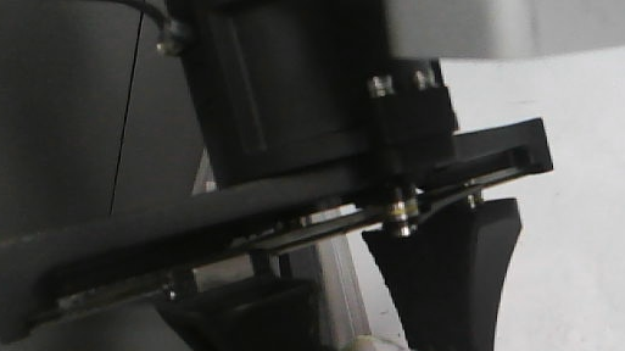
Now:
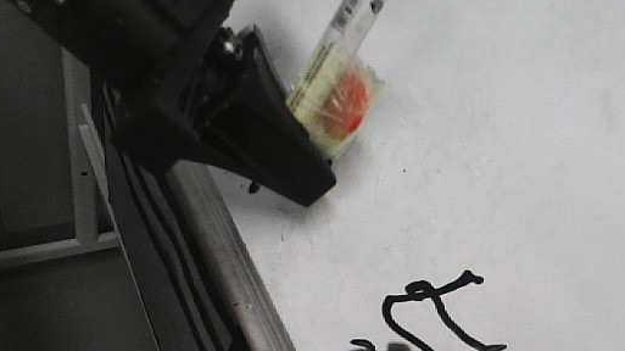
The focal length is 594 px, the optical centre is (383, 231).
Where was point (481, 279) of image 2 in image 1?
out of view
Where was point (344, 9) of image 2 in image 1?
moved
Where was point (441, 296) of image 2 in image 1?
out of view
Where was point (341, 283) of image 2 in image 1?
out of view
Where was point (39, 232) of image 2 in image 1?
hidden
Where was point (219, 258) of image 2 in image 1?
out of view
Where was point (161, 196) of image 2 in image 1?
hidden
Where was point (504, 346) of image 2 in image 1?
out of view
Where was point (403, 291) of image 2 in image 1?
out of view
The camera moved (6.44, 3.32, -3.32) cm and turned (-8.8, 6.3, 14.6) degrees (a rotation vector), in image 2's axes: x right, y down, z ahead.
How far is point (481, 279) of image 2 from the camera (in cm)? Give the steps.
Match in image 1: out of view, so can't triangulate
Depth by eye ≈ 27.1 cm
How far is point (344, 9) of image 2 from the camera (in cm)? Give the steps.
Match in image 1: it moved, so can't triangulate
Depth by eye ≈ 24.3 cm
